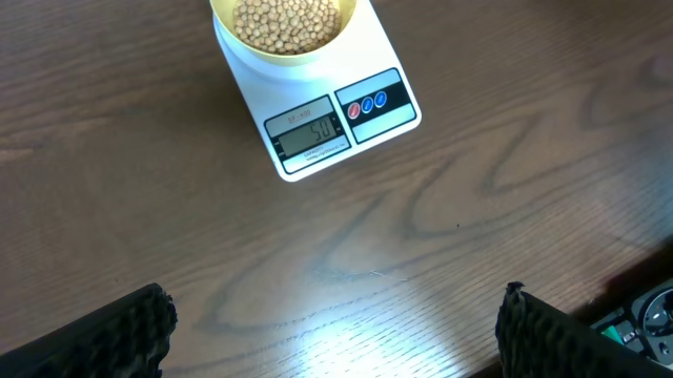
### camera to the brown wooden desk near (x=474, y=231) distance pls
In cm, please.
It's 34.7 centimetres away.

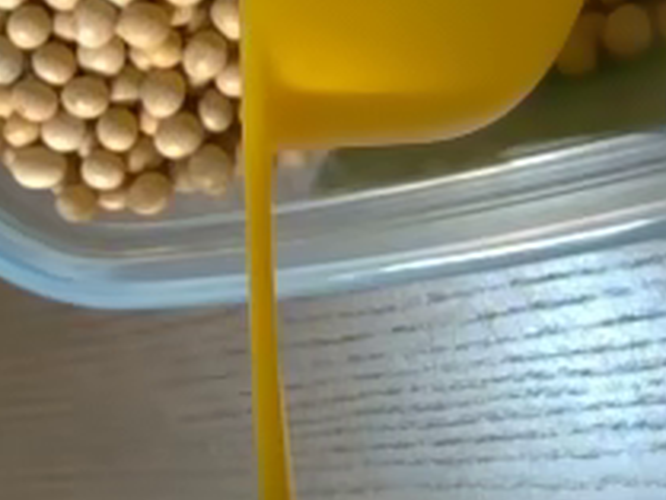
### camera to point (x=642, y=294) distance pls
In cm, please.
It's 20.4 centimetres away.

